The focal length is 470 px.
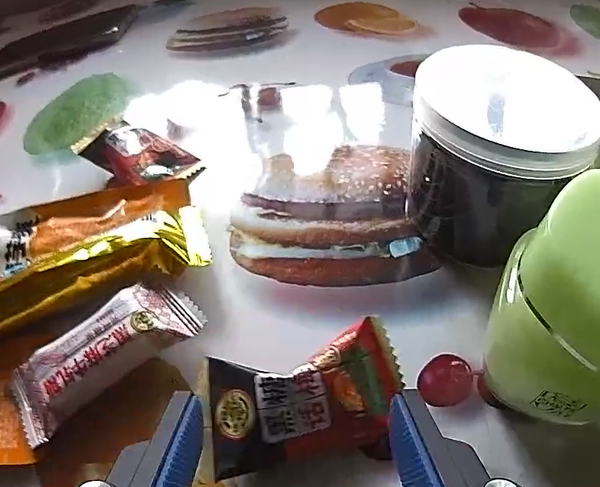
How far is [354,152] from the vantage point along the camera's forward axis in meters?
0.217

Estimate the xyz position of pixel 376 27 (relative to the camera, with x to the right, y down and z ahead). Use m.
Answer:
(0.055, -0.157, 0.311)

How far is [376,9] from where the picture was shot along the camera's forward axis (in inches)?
13.21

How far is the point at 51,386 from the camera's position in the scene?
0.131 metres

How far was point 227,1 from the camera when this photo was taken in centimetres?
37.6

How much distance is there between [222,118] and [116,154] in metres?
0.063

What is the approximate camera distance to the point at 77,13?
1.412 feet

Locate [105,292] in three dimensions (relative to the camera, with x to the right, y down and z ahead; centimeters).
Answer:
(-7.2, 1.8, 16.3)

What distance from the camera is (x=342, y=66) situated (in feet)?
0.897

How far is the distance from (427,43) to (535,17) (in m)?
0.128

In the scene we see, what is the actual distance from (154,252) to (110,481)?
9.8cm

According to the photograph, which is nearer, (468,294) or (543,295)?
(543,295)

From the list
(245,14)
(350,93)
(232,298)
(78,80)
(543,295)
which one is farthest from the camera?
(245,14)

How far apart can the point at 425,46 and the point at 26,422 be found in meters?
0.305

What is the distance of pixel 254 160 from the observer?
0.220 metres

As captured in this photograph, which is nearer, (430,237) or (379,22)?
(430,237)

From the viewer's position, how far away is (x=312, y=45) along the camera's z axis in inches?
11.67

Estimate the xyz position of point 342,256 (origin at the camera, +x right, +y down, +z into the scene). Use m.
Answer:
(0.016, 0.005, 0.177)

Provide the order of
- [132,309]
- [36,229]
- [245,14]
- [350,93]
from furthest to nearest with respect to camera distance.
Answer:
[245,14], [350,93], [36,229], [132,309]

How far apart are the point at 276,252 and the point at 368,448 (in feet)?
0.273

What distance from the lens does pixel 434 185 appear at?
166 mm

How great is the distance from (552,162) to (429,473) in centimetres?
9.6

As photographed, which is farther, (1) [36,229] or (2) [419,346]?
(1) [36,229]
